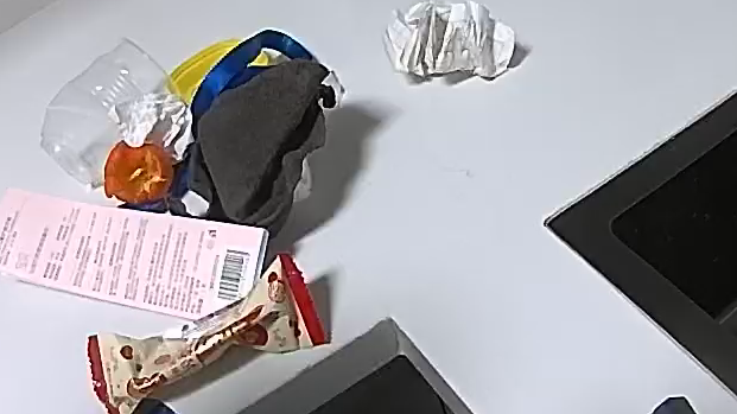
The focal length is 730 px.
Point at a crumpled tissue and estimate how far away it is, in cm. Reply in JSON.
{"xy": [449, 42], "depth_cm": 46.1}
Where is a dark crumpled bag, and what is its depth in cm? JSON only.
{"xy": [262, 142], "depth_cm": 38.4}
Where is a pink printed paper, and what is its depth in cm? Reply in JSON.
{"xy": [126, 255], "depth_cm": 39.2}
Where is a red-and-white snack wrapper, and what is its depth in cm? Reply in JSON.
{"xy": [209, 338], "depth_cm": 33.6}
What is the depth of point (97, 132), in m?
0.447
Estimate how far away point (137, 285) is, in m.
0.386
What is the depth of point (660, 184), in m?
0.389
